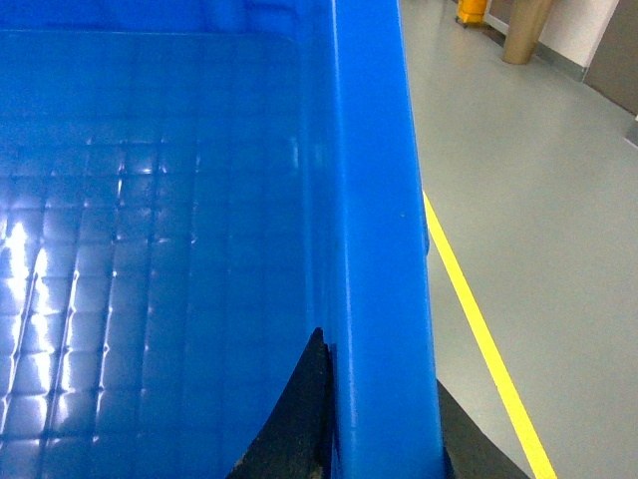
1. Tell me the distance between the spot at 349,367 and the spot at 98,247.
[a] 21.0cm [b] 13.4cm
[a]
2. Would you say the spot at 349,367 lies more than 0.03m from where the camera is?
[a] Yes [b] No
[a]
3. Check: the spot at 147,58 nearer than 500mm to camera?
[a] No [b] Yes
[b]
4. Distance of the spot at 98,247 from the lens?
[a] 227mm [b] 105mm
[a]
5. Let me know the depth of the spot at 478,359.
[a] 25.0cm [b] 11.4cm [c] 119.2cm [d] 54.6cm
[c]
